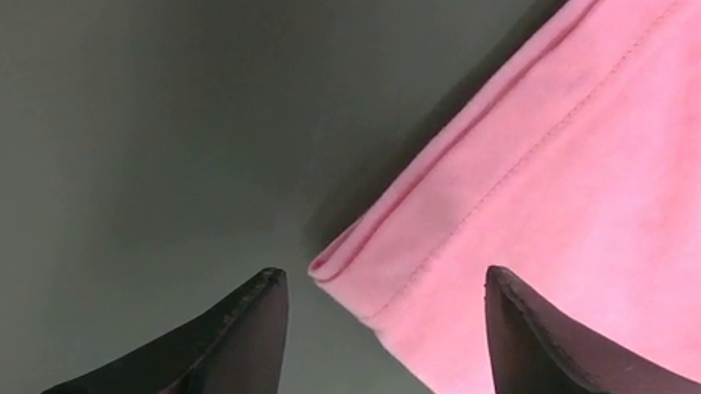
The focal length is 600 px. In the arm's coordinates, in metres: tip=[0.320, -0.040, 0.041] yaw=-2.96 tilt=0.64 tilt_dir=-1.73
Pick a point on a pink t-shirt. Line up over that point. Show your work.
Pink t-shirt: pixel (655, 162)
Spot straight below the gripper: (367, 254)
Offset right in the picture ~ 0.090 m
Offset up in the picture ~ 0.021 m
Picture right, in the arm's axes = (cos(yaw), sin(yaw)) = (cos(-2.96), sin(-2.96)) = (-0.984, -0.181)
Picture up, in the arm's axes = (-sin(yaw), cos(yaw)) = (0.181, -0.984)
Move = offset right * picture right + offset up * picture up = 0.090 * (-0.984, -0.181) + 0.021 * (0.181, -0.984) = (-0.085, -0.037) m
Target = tip + move = (0.320, -0.040) + (-0.085, -0.037) = (0.235, -0.077) m
Length of the move = sqrt((-0.085)**2 + (-0.037)**2) = 0.093 m
Lined up before the move (within 0.02 m)? 0.093 >= 0.02, so no
